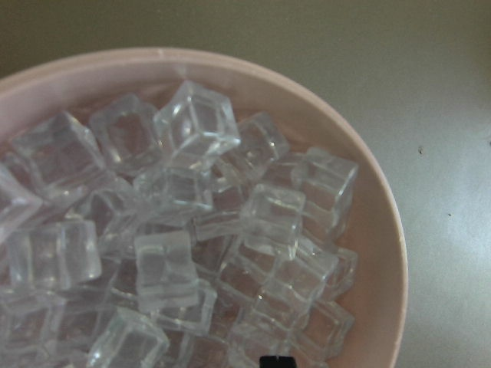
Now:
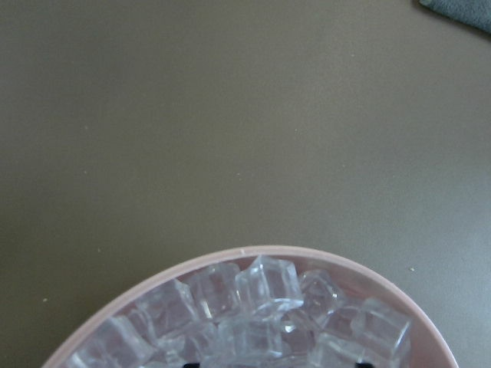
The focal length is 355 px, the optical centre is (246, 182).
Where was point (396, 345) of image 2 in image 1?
[338, 196]
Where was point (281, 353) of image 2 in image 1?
[210, 206]
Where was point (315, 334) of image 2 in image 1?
[250, 187]
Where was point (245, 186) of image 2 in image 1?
[167, 32]
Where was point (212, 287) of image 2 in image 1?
[124, 133]
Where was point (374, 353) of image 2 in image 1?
[314, 205]
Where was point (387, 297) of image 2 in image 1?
[334, 141]
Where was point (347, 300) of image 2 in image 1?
[287, 151]
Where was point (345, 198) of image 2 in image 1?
[284, 60]
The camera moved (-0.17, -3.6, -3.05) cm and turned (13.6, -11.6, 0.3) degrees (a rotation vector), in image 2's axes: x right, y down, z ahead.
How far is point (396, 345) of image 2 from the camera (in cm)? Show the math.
Same point in image 1: (338, 196)
Lens distortion: small
Corrected for the turn = (338, 196) rotated by (-13.6, 11.6, -0.3) degrees = (426, 287)
Parallax in y = 287 - 345 = -58 px
Pixels from centre = 287 - 182 = 105 px
Depth = (focal length * move down - pixels from centre * move ahead) / parallax = (355 * (-3.6) - 105 * (-3.05)) / (-58) = (-1278 - (-320.25)) / (-58) = -957.75 / (-58) = 16.5 cm
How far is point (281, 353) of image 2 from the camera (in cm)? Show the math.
Same point in image 1: (210, 206)
Lens distortion: small
Corrected for the turn = (210, 206) rotated by (-13.6, 11.6, -0.3) degrees = (283, 294)
Parallax in y = 294 - 353 = -59 px
Pixels from centre = 294 - 182 = 112 px
Depth = (focal length * move down - pixels from centre * move ahead) / parallax = (355 * (-3.6) - 112 * (-3.05)) / (-59) = (-1278 - (-341.6)) / (-59) = -936.4 / (-59) = 15.9 cm
